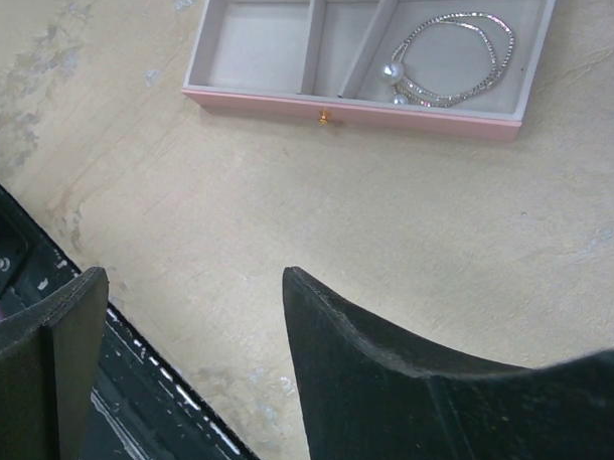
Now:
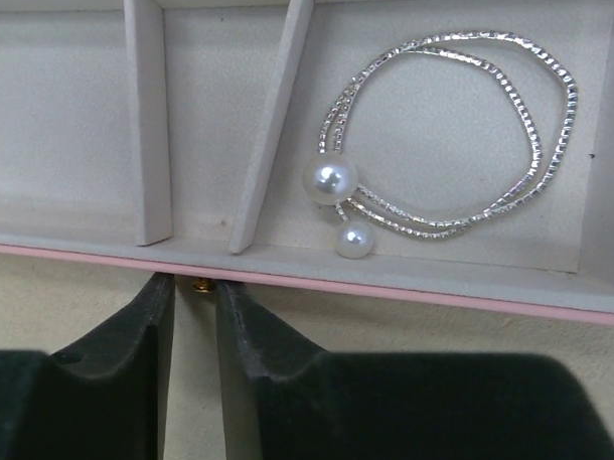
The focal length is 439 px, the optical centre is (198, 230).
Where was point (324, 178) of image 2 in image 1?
[387, 71]
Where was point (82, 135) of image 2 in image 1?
[275, 58]
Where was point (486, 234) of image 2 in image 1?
[467, 104]
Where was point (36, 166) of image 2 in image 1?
[249, 72]
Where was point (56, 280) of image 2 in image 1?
[246, 129]
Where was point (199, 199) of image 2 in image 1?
[327, 90]
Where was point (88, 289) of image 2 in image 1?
[261, 133]
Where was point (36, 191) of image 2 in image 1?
[246, 84]
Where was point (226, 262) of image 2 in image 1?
[335, 100]
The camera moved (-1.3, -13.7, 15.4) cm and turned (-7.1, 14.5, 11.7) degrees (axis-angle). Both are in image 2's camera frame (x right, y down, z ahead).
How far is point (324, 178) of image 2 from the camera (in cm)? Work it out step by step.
Same point in image 1: (387, 71)
Lens distortion: small
Corrected for the turn = (387, 71) rotated by (7.1, -14.5, -11.7) degrees = (233, -5)
Shift in y = -5 - 178 = -183 px
Pixels from centre = -5 - 230 = -235 px
Depth = (focal length · move down - pixels from centre · move ahead) / shift = (439 · (-13.7) - (-235) · 15.4) / (-183) = (-6014.3 - (-3619)) / (-183) = -2395.3 / (-183) = 13.1 cm
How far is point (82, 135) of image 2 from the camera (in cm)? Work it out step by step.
Same point in image 1: (275, 58)
Lens distortion: small
Corrected for the turn = (275, 58) rotated by (7.1, -14.5, -11.7) degrees = (121, -9)
Shift in y = -9 - 135 = -144 px
Pixels from centre = -9 - 230 = -239 px
Depth = (focal length · move down - pixels from centre · move ahead) / shift = (439 · (-13.7) - (-239) · 15.4) / (-144) = (-6014.3 - (-3680.6)) / (-144) = -2333.7 / (-144) = 16.2 cm
